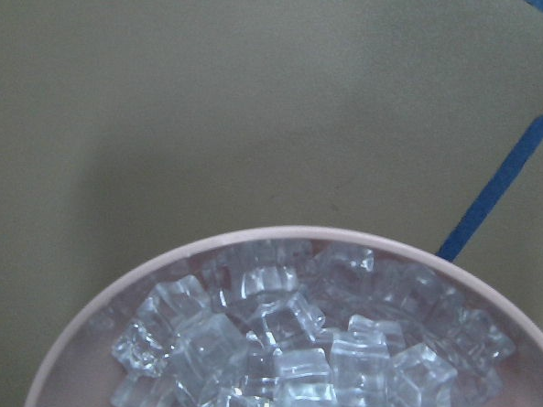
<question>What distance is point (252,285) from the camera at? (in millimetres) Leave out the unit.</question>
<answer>167</answer>
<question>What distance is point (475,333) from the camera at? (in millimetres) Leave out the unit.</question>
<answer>158</answer>
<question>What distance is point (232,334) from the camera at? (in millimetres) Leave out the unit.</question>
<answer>183</answer>
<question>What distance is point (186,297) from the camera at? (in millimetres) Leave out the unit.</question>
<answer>182</answer>
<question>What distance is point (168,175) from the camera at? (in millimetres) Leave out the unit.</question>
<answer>229</answer>
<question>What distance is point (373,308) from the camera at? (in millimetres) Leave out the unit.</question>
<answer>175</answer>
